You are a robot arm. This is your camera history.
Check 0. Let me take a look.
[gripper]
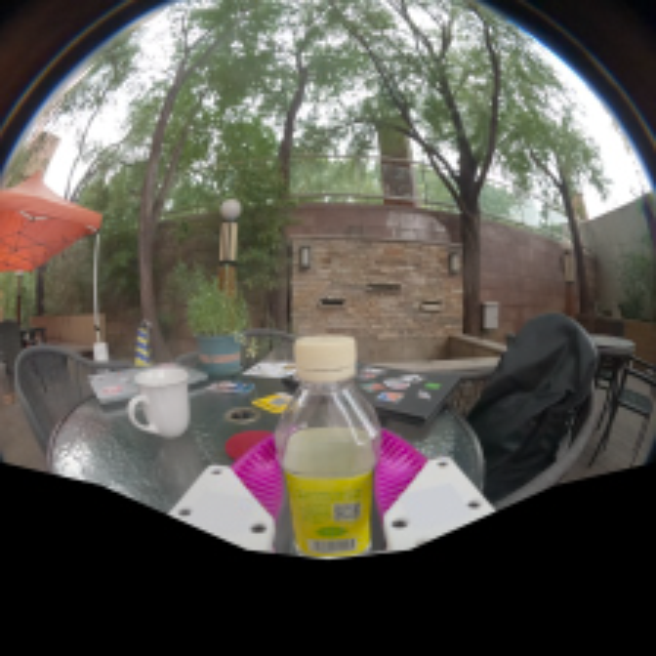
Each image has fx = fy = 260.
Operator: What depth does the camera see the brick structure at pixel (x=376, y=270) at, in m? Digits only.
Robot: 3.46
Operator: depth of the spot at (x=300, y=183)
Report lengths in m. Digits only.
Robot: 3.10
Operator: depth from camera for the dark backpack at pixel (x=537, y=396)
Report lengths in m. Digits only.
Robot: 0.35
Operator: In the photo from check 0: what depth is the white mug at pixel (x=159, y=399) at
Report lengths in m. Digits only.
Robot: 0.30
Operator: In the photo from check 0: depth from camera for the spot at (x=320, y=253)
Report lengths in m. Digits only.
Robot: 3.30
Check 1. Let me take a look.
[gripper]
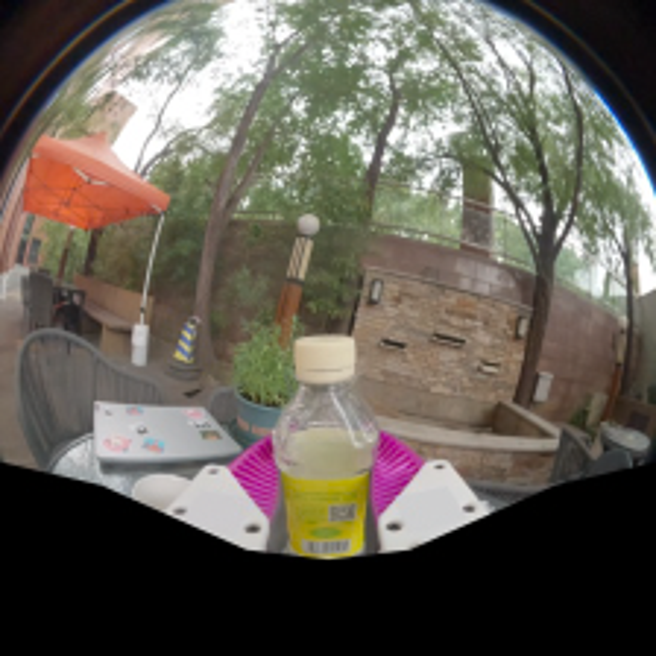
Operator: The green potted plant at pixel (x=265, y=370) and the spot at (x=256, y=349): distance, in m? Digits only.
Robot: 0.05
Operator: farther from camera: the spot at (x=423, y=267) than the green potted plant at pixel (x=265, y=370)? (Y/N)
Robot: Y
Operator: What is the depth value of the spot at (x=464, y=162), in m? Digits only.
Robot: 2.79
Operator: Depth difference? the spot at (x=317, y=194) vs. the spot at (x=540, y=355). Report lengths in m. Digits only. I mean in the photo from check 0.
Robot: 2.77
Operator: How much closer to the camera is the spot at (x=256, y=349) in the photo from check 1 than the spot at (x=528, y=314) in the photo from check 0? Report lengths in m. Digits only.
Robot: 3.17
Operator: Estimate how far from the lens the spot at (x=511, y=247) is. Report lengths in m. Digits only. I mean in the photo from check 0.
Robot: 3.42
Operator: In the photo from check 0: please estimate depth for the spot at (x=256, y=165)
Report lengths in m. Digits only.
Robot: 2.82
